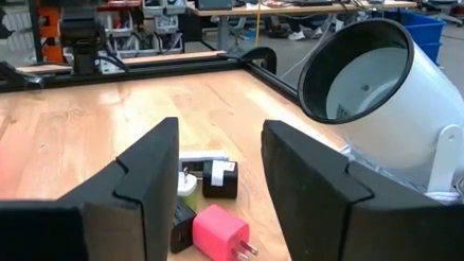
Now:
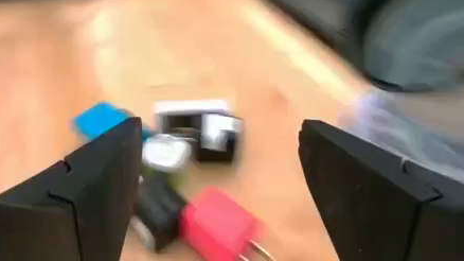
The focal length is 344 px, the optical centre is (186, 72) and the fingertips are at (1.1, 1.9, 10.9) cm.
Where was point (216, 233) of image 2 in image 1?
[216, 230]
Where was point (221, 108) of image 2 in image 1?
[223, 156]
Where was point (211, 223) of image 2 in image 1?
[213, 223]
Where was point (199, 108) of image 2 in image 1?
[207, 156]
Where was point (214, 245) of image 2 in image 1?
[215, 238]
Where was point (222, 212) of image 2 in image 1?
[222, 218]
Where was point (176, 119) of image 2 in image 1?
[189, 164]
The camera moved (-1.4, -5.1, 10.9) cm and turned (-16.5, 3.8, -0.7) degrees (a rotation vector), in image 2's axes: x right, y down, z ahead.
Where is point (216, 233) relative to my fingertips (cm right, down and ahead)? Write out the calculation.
In image 1: (216, 230)
Lens distortion: small
Without the rotation = (216, 230) rotated by (16.5, -3.8, 0.7) degrees = (190, 121)
Parallax in y = 121 - 233 = -112 px
Pixels from centre = 121 - 72 = 49 px
Depth = (focal length * move down - pixels from centre * move ahead) / parallax = (344 * (-5.1) - 49 * 10.9) / (-112) = (-1754.4 - 534.1) / (-112) = -2288.5 / (-112) = 20.4 cm
Right of the camera ≈ 1.8 cm
Down from the camera ≈ 9.7 cm
Offset = (right, down, depth) - fingertips = (1.8, 9.7, 20.4) - (1.1, 1.9, 10.9) = (0.7, 7.8, 9.5) cm
Is that point where the fingertips would close? no
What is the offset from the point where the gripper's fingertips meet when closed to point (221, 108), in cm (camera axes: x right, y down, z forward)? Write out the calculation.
In image 1: (223, 156)
Lens distortion: small
Without the rotation = (223, 156) rotated by (16.5, -3.8, 0.7) degrees = (199, 55)
Parallax in y = 55 - 108 = -53 px
Pixels from centre = 55 - 72 = -17 px
Depth = (focal length * move down - pixels from centre * move ahead) / parallax = (344 * (-5.1) - (-17) * 10.9) / (-53) = (-1754.4 - (-185.3)) / (-53) = -1569.1 / (-53) = 29.6 cm
Right of the camera = (x - centre x) * depth / focal length = (221 - 186) * 29.6 / 344 = 3.0 cm
Down from the camera = (y - centre y) * depth / focal length = (108 - 72) * 29.6 / 344 = 3.1 cm
Offset = (right, down, depth) - fingertips = (3.0, 3.1, 29.6) - (1.1, 1.9, 10.9) = (1.9, 1.2, 18.7) cm
Is that point where the fingertips would close? no
